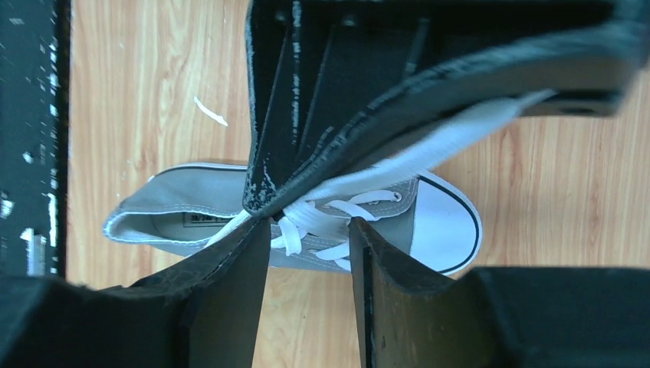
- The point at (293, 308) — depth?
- About 0.276 meters
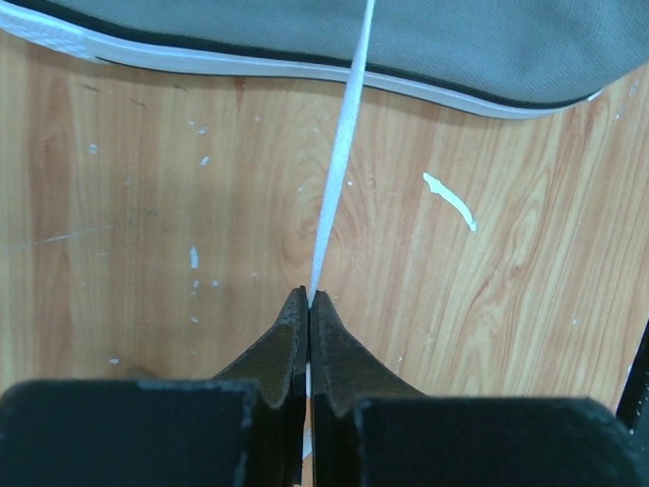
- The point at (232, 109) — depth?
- About 0.161 meters
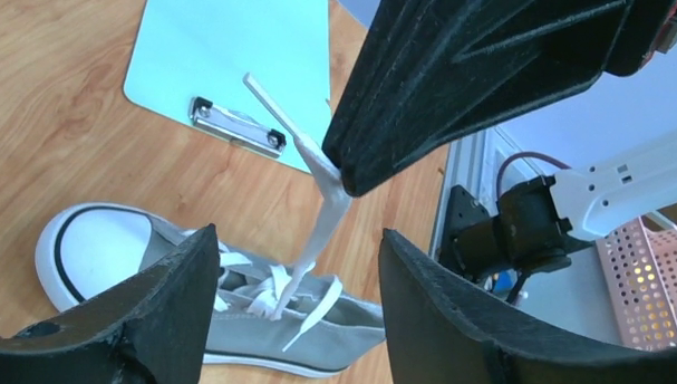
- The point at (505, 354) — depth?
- About 0.063 meters
